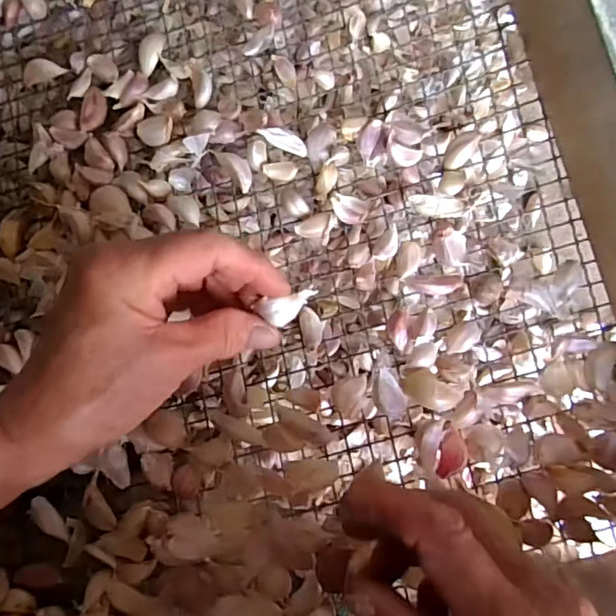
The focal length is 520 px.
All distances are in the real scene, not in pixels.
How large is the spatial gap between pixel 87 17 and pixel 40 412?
309mm

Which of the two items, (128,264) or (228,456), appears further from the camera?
(228,456)

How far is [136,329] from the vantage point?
204 millimetres

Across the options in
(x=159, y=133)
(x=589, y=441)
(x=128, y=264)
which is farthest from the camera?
(x=159, y=133)

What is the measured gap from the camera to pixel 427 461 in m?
0.298

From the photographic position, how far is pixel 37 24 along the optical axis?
1.197 ft

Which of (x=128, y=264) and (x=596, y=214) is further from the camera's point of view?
(x=596, y=214)

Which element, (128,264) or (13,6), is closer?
(128,264)

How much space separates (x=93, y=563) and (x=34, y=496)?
0.053 meters

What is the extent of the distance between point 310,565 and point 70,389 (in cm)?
17.4

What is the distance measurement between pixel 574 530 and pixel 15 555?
0.325 m

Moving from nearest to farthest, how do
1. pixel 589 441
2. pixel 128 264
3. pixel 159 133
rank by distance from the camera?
pixel 128 264 → pixel 589 441 → pixel 159 133

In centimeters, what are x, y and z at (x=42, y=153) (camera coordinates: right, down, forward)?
(-17.9, -10.4, 33.9)

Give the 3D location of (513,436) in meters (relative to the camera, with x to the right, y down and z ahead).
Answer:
(0.114, 0.072, 0.295)

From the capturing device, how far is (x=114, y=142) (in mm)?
332

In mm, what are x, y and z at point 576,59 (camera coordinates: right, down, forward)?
(137, -128, 271)

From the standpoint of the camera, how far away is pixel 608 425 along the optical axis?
293 millimetres

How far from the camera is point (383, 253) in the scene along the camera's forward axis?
31.5 centimetres

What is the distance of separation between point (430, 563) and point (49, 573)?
0.233 metres

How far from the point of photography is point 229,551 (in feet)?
0.946

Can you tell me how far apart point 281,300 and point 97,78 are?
228 millimetres

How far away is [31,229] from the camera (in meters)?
0.333

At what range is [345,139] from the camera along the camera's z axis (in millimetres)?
328
